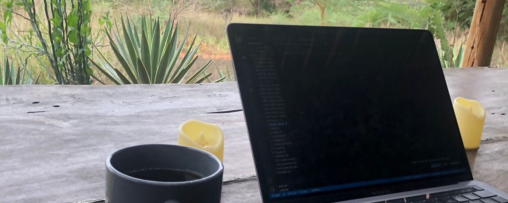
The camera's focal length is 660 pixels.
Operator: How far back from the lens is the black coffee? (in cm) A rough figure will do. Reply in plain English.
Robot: It's 46 centimetres away.
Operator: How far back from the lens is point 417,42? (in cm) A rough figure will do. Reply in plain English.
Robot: It's 64 centimetres away.
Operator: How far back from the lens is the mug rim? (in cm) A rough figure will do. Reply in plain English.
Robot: It's 42 centimetres away.
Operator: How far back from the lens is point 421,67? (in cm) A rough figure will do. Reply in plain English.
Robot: It's 63 centimetres away.
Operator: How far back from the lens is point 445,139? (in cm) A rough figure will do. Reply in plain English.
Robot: It's 62 centimetres away.
